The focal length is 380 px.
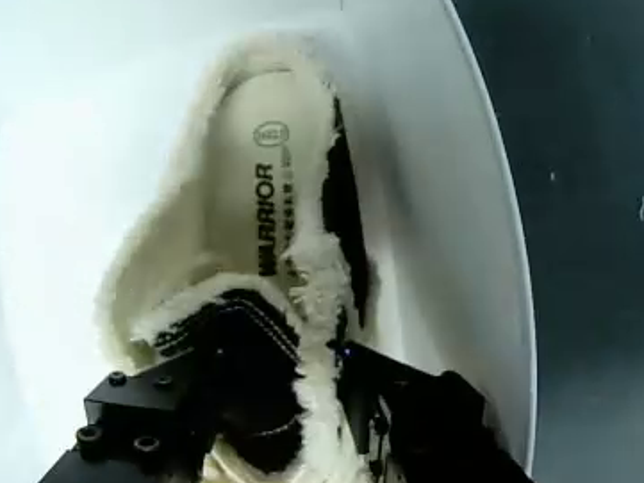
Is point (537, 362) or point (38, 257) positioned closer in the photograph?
point (537, 362)

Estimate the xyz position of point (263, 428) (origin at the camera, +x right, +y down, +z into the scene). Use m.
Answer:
(-0.017, 0.059, 0.106)

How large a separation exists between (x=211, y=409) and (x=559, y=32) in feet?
0.865

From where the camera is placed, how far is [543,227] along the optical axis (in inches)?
7.06

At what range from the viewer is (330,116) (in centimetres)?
13.6

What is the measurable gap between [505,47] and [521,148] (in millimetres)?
62

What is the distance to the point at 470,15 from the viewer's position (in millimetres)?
181

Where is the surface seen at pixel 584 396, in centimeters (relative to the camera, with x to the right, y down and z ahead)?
(16.3, 9.7, 17.6)

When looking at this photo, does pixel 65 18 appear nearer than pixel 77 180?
Yes

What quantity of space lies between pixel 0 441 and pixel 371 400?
0.926 feet

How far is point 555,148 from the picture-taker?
0.178 meters

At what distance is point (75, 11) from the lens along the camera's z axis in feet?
0.425

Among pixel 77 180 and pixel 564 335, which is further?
pixel 77 180

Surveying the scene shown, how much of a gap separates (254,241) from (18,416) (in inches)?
9.96

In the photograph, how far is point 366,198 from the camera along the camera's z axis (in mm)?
184

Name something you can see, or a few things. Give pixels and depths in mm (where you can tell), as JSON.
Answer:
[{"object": "smooth pale insole", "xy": [273, 175], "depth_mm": 149}, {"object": "plain white box", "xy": [24, 97], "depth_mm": 189}, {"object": "shoe", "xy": [172, 266]}]

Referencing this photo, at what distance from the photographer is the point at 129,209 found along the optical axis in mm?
201

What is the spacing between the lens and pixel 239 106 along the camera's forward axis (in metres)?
0.150
